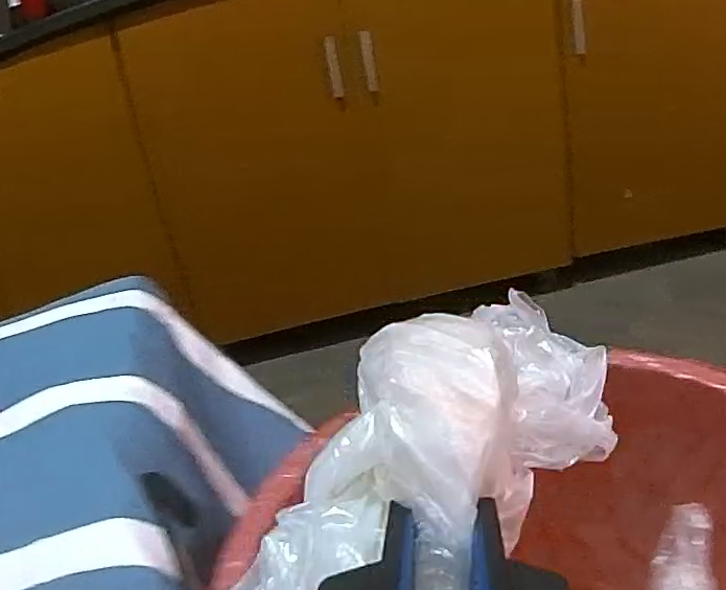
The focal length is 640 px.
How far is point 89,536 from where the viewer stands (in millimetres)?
266

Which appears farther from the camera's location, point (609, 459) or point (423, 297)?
point (423, 297)

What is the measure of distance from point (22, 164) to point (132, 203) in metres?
0.227

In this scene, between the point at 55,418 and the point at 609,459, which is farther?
the point at 55,418

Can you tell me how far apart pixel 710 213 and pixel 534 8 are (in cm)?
61.1

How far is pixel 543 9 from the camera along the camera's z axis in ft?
3.384

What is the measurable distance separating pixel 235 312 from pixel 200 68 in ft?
1.533

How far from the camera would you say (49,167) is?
1048 mm

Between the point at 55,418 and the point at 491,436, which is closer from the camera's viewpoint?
the point at 491,436

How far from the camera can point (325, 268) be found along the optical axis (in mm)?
1215

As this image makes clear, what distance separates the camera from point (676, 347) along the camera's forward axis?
42.23 inches

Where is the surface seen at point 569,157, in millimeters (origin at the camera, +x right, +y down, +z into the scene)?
(388, -270, 1167)

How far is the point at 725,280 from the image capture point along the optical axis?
121.5 cm

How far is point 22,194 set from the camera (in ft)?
3.468

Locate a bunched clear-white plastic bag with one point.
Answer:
(457, 404)

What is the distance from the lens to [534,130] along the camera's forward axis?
1.137 metres

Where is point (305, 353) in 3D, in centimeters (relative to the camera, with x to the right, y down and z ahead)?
(-11.7, 11.6, 129.6)

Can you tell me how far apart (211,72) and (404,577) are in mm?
1054
